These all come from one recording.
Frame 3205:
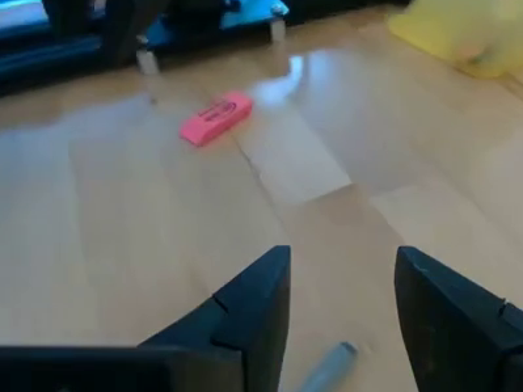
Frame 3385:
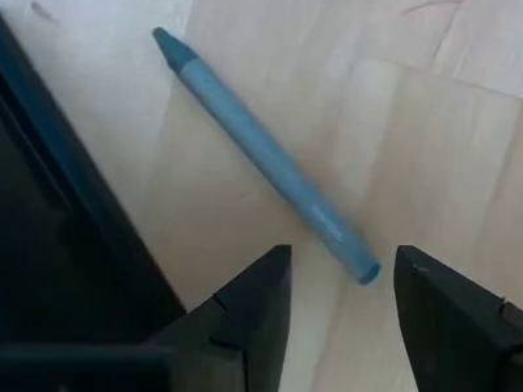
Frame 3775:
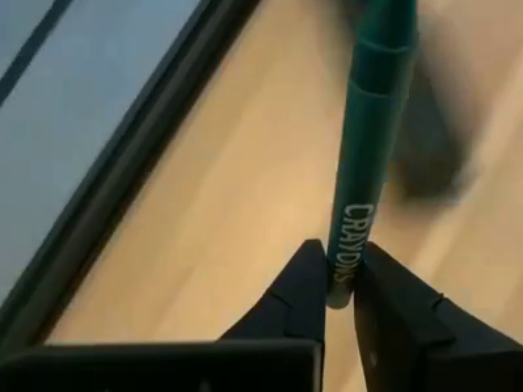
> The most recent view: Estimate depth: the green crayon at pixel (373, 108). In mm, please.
Roughly 61 mm.
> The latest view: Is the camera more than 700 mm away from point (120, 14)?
Yes.
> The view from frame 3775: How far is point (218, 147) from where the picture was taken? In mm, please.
Roughly 237 mm.
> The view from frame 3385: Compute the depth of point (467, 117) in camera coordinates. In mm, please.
Roughly 107 mm.
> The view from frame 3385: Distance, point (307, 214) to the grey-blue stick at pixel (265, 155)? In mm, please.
Roughly 20 mm.
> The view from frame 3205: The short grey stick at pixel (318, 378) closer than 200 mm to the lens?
Yes.
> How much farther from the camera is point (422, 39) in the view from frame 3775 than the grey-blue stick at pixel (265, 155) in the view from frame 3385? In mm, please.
105 mm.
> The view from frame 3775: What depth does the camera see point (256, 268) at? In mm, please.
Roughly 212 mm.
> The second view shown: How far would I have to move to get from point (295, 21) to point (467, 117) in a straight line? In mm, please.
Roughly 53 mm.
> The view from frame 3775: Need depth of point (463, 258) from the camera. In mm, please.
Roughly 185 mm.
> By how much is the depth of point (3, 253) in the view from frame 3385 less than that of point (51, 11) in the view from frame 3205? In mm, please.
72 mm.
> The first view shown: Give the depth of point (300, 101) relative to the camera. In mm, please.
Roughly 287 mm.
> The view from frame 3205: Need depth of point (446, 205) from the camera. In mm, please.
Roughly 213 mm.
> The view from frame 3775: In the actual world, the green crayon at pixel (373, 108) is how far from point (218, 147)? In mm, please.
Roughly 180 mm.
